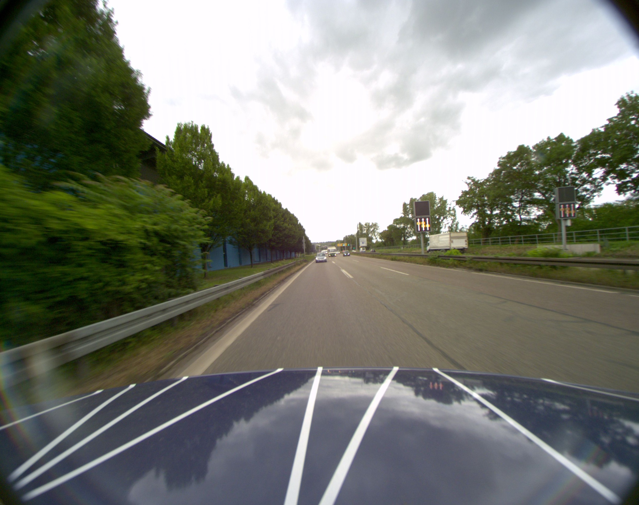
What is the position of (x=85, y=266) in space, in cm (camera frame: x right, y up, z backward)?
(-325, -16, -310)

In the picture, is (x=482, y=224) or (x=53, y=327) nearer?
(x=53, y=327)

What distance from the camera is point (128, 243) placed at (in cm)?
353

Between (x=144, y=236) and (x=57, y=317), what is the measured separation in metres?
1.49

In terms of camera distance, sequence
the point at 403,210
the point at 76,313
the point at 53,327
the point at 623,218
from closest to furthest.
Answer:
the point at 53,327, the point at 76,313, the point at 623,218, the point at 403,210

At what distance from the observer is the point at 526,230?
37.9 meters

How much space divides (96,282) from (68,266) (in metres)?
0.40

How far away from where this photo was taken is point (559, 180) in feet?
80.5

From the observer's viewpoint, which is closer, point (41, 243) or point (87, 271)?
point (41, 243)

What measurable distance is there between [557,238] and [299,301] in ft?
128

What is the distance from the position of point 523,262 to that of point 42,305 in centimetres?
1480

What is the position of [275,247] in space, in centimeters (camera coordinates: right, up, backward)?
(-898, 150, -4421)

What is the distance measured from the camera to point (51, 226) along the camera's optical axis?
8.69 feet

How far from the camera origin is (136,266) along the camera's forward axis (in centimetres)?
360

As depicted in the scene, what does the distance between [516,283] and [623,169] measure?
29954 millimetres

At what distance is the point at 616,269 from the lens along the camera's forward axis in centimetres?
705

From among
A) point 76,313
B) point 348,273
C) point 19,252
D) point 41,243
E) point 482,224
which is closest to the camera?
point 19,252

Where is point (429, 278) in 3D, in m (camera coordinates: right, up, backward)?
(6.09, -1.29, -12.52)

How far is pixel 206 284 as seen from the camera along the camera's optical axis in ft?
50.5

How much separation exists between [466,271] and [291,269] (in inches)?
507

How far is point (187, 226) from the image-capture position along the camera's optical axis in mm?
5587

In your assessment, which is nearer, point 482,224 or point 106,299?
point 106,299

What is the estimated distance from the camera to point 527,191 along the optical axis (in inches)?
1261
